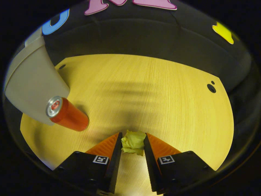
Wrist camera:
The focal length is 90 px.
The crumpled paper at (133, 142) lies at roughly 119 mm from the camera.
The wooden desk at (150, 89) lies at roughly 243 mm from the camera.
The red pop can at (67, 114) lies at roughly 115 mm from the camera.
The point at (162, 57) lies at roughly 335 mm from the camera.
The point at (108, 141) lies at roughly 112 mm from the camera.
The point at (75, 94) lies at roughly 240 mm from the camera.
